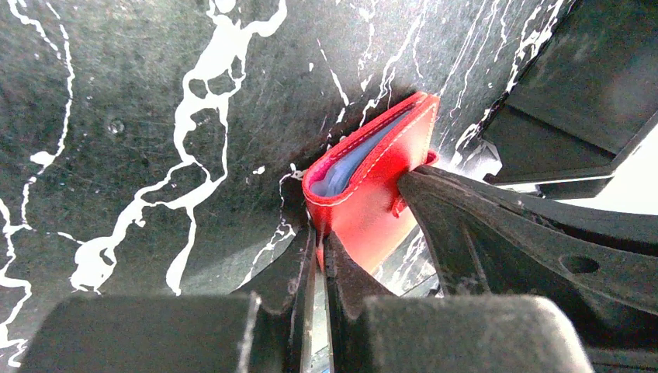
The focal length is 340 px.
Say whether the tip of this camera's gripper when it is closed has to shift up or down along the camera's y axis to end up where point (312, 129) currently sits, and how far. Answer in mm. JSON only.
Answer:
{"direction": "up", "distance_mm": 40}

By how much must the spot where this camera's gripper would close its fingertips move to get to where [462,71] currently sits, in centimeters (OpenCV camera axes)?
(7.5, -7.9, 2.3)

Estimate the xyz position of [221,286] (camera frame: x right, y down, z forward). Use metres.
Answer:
(-0.044, 0.042, 0.146)

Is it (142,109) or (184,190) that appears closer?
(142,109)

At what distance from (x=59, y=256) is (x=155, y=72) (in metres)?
0.06

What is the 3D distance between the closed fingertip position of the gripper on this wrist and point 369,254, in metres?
0.04

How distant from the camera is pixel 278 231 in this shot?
149 mm

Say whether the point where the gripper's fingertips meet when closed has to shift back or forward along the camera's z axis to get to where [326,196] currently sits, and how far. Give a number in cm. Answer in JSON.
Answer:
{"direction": "back", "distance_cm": 2.1}

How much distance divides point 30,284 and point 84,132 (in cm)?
4.7

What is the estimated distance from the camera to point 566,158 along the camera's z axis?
0.20 m

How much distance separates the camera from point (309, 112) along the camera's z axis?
0.12m

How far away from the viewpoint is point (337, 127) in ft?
0.44

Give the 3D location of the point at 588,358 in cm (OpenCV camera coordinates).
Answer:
(7.6, 4.8, 9.5)

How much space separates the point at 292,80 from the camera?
4.15 inches

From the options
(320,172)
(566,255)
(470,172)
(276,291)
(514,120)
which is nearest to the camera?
(276,291)

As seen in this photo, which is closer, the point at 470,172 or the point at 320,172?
the point at 320,172

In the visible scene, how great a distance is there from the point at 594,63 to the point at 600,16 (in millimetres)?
31

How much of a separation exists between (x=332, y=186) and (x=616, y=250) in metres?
0.09

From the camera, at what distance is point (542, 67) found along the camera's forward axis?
0.726 feet

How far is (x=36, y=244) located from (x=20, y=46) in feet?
0.16

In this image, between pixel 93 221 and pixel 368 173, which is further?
pixel 368 173

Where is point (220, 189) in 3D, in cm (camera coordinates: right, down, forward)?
(-3.4, 0.0, 11.3)

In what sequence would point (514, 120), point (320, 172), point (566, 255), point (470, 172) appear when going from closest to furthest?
point (566, 255) → point (320, 172) → point (514, 120) → point (470, 172)

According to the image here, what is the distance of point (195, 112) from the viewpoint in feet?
0.30

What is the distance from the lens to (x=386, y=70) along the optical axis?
5.21 inches

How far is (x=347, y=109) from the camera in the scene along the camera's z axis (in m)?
0.13

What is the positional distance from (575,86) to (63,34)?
0.25 m
